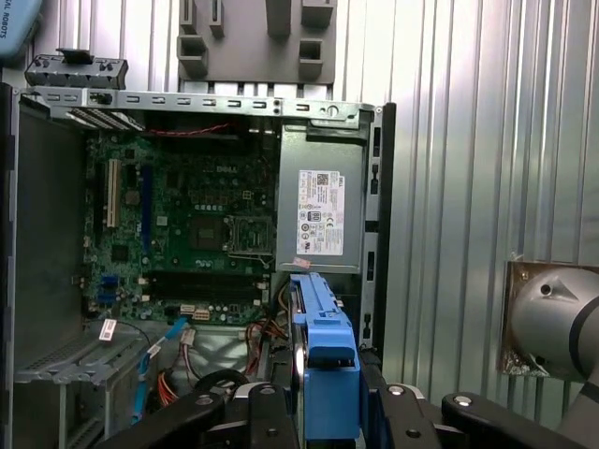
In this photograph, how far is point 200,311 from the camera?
0.471 metres

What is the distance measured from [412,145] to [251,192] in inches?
8.90

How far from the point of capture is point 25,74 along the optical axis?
35.3 centimetres

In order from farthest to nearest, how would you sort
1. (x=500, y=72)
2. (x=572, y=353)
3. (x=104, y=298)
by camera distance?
(x=500, y=72) > (x=104, y=298) > (x=572, y=353)

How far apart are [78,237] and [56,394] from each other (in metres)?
0.189

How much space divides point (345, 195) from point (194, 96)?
159mm

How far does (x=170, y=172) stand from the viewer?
1.551ft

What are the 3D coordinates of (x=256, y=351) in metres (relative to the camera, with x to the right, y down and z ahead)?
(-0.054, 0.155, 0.469)

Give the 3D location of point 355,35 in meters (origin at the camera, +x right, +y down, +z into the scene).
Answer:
(0.075, -0.261, 0.495)

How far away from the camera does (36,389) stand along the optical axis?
0.390m

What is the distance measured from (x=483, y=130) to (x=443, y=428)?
0.493m

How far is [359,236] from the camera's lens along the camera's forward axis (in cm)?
34.2

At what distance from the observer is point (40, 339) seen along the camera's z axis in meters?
0.390

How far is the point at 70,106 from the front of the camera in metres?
0.317

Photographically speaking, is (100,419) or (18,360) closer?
(18,360)

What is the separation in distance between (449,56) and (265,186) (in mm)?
308

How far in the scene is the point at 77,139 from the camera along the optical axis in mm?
454

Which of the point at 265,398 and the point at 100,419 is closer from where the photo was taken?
the point at 265,398

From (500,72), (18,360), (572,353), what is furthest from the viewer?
(500,72)

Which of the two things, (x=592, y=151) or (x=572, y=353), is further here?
(x=592, y=151)

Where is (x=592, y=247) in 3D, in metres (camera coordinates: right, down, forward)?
(0.414, 0.026, 0.516)

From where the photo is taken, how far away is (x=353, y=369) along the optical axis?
0.444 feet

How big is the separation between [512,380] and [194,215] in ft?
1.618
